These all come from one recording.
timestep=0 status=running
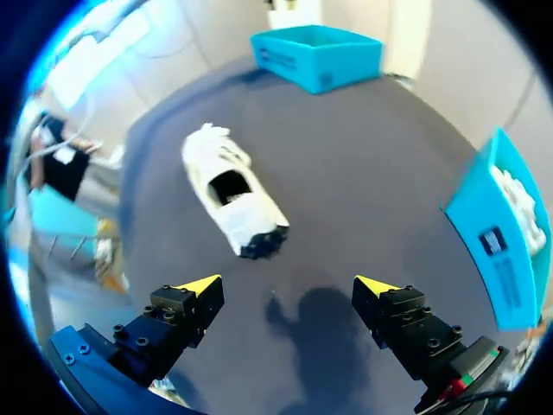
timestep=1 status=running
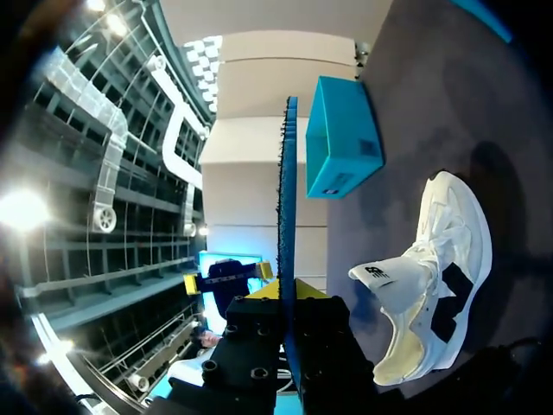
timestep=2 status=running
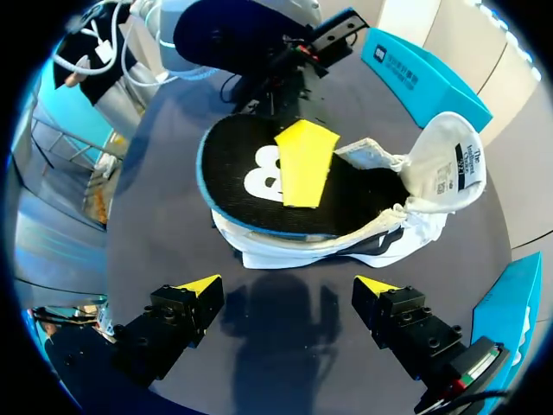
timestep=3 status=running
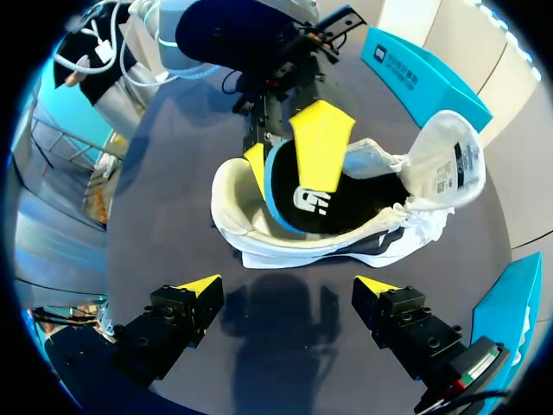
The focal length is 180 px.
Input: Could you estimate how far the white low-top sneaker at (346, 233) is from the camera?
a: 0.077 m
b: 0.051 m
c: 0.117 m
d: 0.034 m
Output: c
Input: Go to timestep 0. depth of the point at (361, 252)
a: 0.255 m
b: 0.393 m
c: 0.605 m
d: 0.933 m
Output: a
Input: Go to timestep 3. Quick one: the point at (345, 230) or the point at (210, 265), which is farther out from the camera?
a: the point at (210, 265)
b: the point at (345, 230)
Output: a
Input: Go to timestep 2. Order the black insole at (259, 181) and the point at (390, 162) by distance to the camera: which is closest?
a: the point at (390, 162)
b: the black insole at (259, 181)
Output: b
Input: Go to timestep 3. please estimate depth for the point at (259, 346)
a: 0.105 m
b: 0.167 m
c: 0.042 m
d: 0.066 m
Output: b
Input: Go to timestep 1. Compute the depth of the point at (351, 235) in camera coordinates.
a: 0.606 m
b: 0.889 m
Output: a
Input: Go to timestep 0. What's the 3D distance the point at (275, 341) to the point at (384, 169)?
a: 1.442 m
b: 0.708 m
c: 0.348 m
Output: c
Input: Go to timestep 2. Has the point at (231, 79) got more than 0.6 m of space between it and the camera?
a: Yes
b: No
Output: b
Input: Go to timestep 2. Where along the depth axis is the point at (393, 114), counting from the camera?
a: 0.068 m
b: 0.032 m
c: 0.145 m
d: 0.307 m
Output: d
